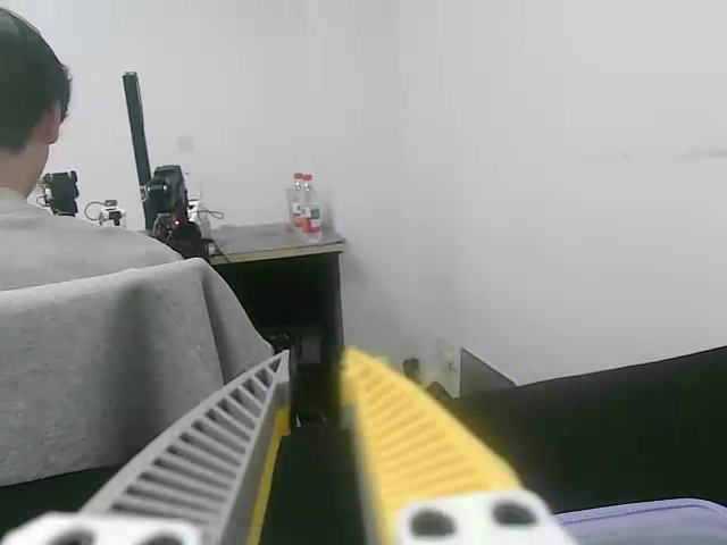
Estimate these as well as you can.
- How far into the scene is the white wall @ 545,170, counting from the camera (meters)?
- Looks like 1.004 m.
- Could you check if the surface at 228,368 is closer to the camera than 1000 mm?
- yes
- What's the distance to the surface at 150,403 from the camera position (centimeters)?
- I'd estimate 55.0 cm.
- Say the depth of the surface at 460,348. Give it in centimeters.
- 140.5 cm, roughly.
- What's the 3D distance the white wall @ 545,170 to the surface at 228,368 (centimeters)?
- Around 72.4 cm.
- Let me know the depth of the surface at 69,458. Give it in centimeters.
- I'd estimate 51.8 cm.
